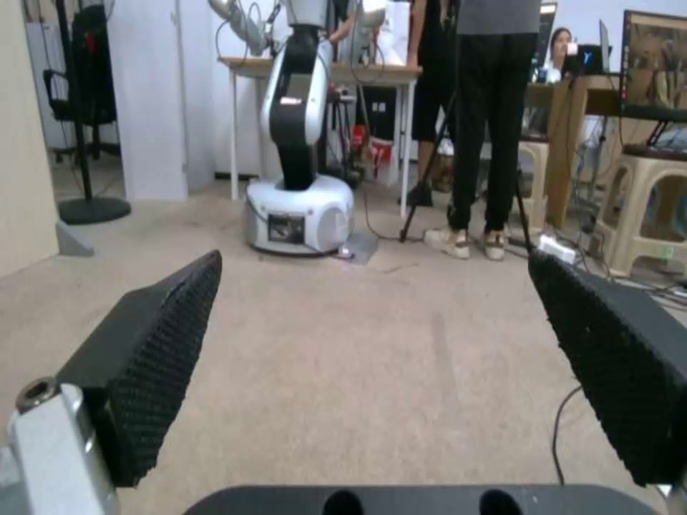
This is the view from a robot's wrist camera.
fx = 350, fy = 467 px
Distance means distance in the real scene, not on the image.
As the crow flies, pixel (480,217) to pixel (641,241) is 0.8 m.
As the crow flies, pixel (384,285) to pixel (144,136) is 1.6 m.
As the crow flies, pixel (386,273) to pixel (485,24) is 0.9 m.
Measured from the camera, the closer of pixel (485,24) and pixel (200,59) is pixel (485,24).
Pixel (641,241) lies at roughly 1.6 m from the camera.
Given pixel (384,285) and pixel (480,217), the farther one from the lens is pixel (480,217).
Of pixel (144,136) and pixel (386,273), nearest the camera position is pixel (386,273).
